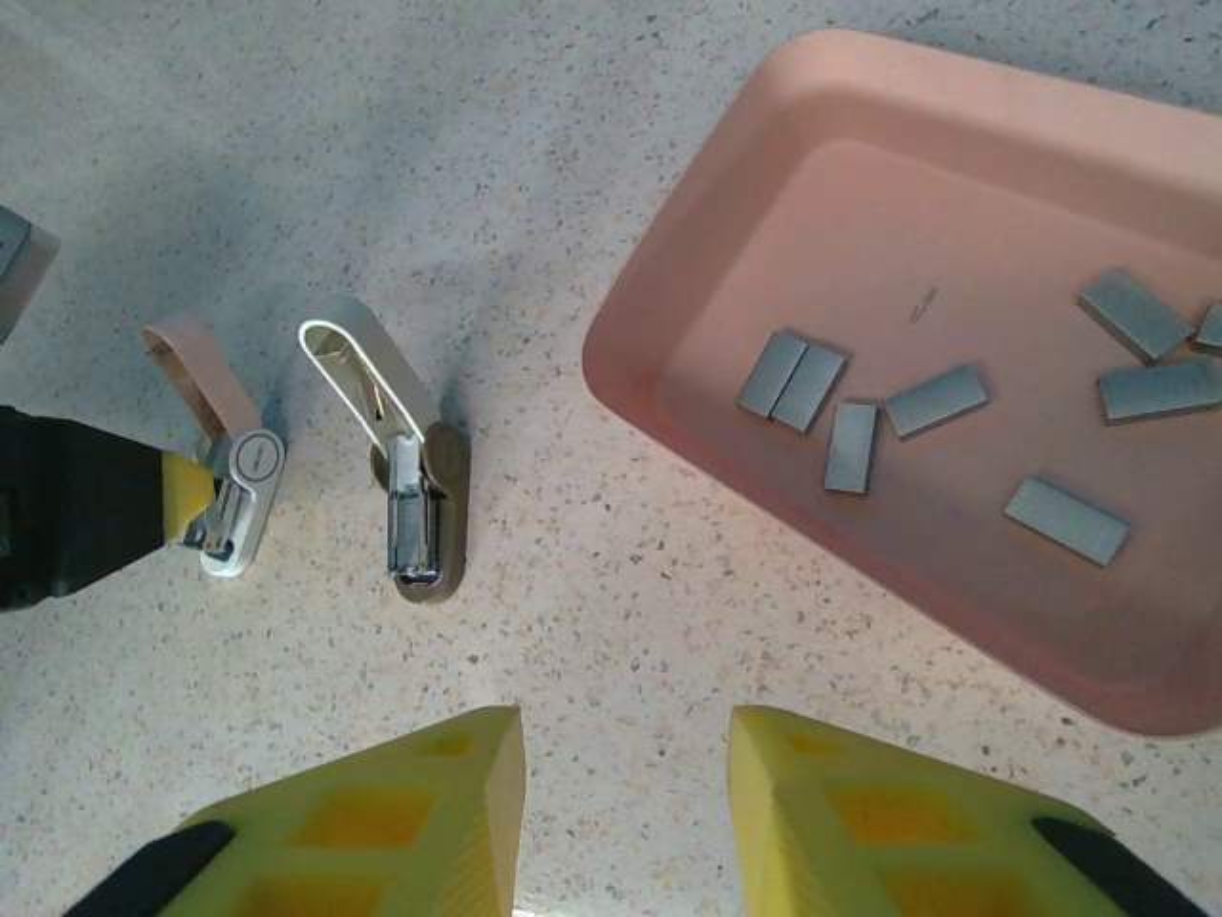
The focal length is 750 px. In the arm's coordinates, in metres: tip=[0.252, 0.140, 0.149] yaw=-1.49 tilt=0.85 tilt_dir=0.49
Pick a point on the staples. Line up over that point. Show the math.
Staples: at (934, 402)
Spot straight below the gripper: (822, 715)
Gap right in the image: about 0.040 m
Gap up in the image: about 0.086 m
Image right, in the arm's axes = (cos(yaw), sin(yaw)) = (cos(-1.49), sin(-1.49)) = (0.081, -0.997)
Image up, in the arm's axes = (-sin(yaw), cos(yaw)) = (0.997, 0.081)
Move = gap right * image right + gap up * image up = 0.040 * (0.081, -0.997) + 0.086 * (0.997, 0.081) = (0.089, -0.033) m
New position = tip + move = (0.252, 0.140) + (0.089, -0.033) = (0.341, 0.107) m
Distance to move = sqrt(0.089^2 + (-0.033)^2) = 0.095 m
Lined up before the move (within 0.02 m)? 0.095 >= 0.02, so no
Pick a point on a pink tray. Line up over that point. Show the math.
Pink tray: at (631, 363)
Spot straight below the gripper: (822, 715)
Gap right in the image: about -0.048 m
Gap up in the image: about 0.109 m
Image right, in the arm's axes = (cos(yaw), sin(yaw)) = (cos(-1.49), sin(-1.49)) = (0.081, -0.997)
Image up, in the arm's axes = (-sin(yaw), cos(yaw)) = (0.997, 0.081)
Move = gap right * image right + gap up * image up = -0.048 * (0.081, -0.997) + 0.109 * (0.997, 0.081) = (0.105, 0.057) m
New position = tip + move = (0.252, 0.140) + (0.105, 0.057) = (0.357, 0.197) m
Distance to move = sqrt(0.105^2 + 0.057^2) = 0.119 m
Lined up before the move (within 0.02 m)? 0.119 >= 0.02, so no
